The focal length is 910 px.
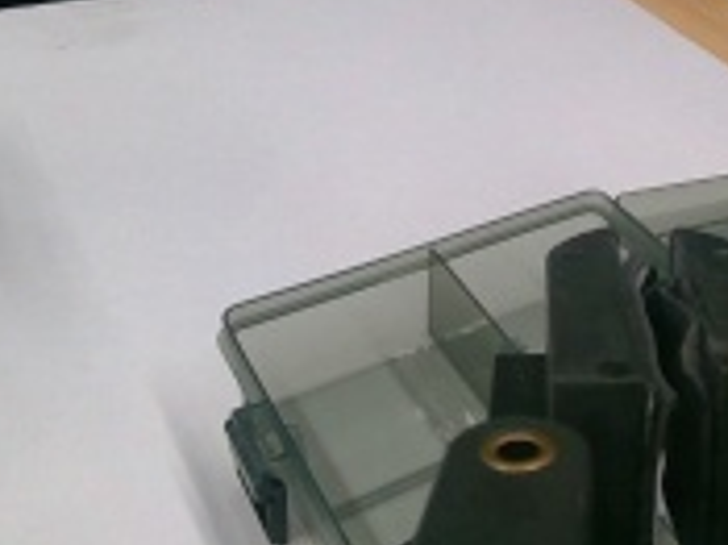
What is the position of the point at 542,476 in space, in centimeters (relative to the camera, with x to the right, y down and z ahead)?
(1.4, 1.5, 6.8)

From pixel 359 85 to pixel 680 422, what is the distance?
0.365 meters

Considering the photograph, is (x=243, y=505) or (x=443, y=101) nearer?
(x=243, y=505)

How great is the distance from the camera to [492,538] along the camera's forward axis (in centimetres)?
6.2

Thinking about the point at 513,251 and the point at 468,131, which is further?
the point at 468,131

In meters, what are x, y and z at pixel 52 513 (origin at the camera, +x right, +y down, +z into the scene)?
(-0.080, 0.064, 0.264)

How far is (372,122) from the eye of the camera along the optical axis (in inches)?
16.01

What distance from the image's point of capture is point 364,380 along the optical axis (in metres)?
0.292

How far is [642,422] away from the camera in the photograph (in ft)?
0.247

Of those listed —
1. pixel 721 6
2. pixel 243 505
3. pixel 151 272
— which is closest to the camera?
pixel 243 505

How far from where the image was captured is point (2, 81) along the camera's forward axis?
43.4 cm

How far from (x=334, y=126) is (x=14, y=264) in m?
0.136

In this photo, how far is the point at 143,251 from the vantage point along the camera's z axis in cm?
34.5

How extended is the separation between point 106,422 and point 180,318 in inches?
1.78

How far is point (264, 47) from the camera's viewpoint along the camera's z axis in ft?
1.505

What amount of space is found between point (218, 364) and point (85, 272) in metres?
0.067

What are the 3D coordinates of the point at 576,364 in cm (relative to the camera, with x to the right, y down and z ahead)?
(1.9, 0.8, 7.9)

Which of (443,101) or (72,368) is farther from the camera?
(443,101)

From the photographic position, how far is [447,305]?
27.6cm

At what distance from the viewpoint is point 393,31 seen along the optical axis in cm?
47.2

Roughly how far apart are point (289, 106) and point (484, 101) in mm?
88

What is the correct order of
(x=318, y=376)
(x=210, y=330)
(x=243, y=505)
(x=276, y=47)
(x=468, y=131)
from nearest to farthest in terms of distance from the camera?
1. (x=243, y=505)
2. (x=318, y=376)
3. (x=210, y=330)
4. (x=468, y=131)
5. (x=276, y=47)
